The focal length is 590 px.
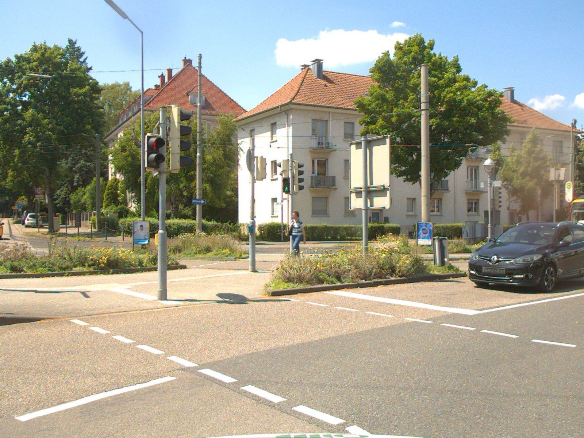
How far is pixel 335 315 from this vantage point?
29.7ft

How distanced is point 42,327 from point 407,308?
5728 mm

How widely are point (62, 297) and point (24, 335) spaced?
3.32 m

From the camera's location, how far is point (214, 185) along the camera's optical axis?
3972 cm

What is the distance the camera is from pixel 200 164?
36780mm

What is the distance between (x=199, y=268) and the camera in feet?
54.2

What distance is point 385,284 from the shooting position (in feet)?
44.2

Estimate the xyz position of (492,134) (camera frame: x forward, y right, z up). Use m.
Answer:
(35.65, 12.14, 4.88)

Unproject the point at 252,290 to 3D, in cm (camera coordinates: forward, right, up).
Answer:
(1206, -81, -139)

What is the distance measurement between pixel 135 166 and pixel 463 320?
3902 centimetres

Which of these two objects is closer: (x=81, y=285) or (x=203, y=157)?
(x=81, y=285)

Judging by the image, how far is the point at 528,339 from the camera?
24.5 ft

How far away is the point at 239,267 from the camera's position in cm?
1751

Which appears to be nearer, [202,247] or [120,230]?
[202,247]

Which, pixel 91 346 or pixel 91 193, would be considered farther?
pixel 91 193

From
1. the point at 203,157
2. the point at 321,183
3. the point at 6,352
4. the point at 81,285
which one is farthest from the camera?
the point at 321,183

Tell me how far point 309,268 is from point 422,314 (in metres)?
3.78

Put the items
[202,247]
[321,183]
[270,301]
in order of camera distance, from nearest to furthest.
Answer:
[270,301] → [202,247] → [321,183]

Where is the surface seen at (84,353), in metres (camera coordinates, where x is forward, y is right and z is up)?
(6.45, -2.27, -1.40)

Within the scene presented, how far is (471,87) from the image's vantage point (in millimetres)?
37688

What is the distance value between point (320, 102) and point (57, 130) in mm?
19515

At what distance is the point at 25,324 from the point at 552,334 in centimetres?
721

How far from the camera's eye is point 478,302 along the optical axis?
1084 centimetres
